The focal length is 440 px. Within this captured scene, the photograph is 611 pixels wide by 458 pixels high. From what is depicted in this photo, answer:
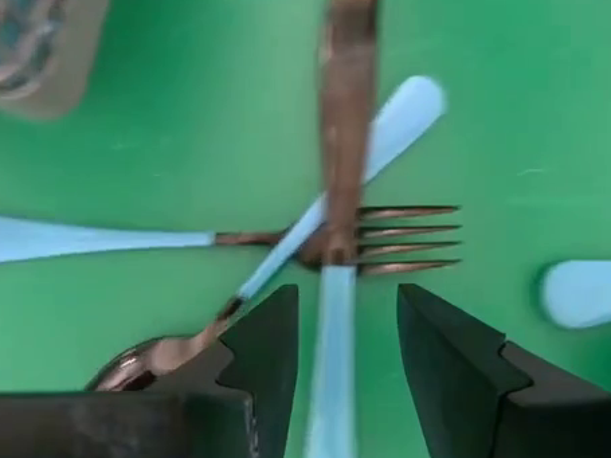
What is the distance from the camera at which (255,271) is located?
142 millimetres

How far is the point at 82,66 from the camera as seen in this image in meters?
0.15

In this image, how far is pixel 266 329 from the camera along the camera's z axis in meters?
0.08

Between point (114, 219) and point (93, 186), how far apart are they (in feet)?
0.05

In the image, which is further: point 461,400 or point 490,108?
point 490,108

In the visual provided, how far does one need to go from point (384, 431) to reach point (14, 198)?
0.487 feet

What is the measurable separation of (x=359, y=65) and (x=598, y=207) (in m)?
0.10

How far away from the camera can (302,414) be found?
137 mm

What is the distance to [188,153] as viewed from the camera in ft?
0.50

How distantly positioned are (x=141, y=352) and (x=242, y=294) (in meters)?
0.04

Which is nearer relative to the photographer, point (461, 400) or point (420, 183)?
point (461, 400)

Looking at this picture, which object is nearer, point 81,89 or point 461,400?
point 461,400

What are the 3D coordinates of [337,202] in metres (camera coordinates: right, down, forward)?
(0.011, -0.009, 0.143)

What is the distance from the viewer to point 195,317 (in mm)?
144

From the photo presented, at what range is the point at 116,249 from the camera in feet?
0.49

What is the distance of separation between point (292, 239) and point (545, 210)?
86mm

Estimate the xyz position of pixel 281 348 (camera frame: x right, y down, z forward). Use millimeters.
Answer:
(-4, 21, 77)

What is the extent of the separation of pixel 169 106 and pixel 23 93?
4.5 cm

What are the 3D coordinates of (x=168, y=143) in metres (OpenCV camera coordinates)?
(-0.048, -0.030, 0.154)

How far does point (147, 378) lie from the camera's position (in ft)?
0.44

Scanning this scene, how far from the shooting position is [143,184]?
15.2cm
